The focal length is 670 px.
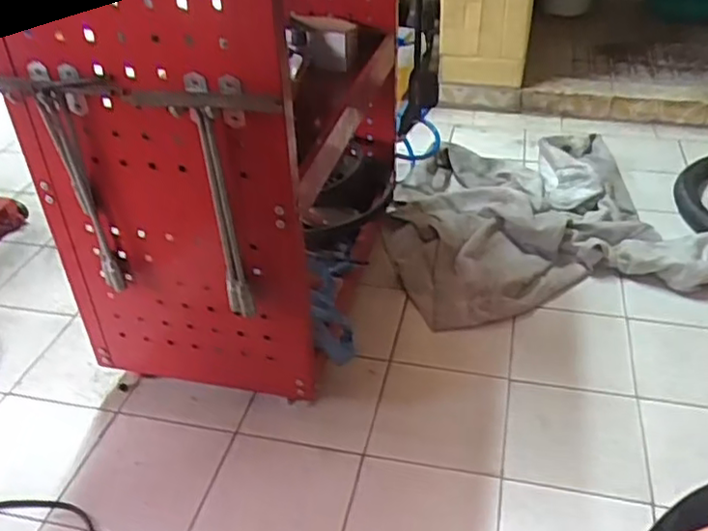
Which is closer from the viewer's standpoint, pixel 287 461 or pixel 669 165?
pixel 287 461

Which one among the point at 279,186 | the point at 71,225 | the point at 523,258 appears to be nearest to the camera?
the point at 279,186

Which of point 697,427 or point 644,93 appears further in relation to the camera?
point 644,93

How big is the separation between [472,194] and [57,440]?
3.253 feet

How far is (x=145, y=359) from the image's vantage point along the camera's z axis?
1.053m

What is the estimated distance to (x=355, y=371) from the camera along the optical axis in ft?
3.779

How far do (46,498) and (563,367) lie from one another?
834 millimetres

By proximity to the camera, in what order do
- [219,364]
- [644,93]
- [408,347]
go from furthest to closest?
[644,93]
[408,347]
[219,364]

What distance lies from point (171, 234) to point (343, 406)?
0.400m

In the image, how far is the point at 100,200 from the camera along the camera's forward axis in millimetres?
883

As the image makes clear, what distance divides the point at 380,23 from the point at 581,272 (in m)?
0.658

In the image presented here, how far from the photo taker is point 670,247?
1.337m

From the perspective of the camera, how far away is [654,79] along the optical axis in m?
2.131

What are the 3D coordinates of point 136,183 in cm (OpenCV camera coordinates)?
(-27.6, -10.4, 85.4)

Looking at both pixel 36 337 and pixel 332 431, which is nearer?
pixel 332 431

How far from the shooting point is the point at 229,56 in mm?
716

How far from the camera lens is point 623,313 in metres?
1.263

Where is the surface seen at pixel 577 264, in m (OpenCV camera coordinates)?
(0.448, -0.003, 1.350)

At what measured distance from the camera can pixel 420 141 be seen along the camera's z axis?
1.732 meters

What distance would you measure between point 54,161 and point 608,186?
1177mm

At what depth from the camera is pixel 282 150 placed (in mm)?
764

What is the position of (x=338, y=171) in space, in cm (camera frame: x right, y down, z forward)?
(-3.4, -20.7, 148.0)

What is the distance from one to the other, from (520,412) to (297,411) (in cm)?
35.3
